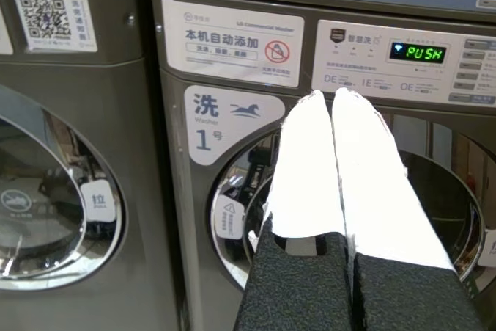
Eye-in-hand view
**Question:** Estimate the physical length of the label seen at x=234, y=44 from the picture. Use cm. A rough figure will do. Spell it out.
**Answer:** Nineteen centimetres.

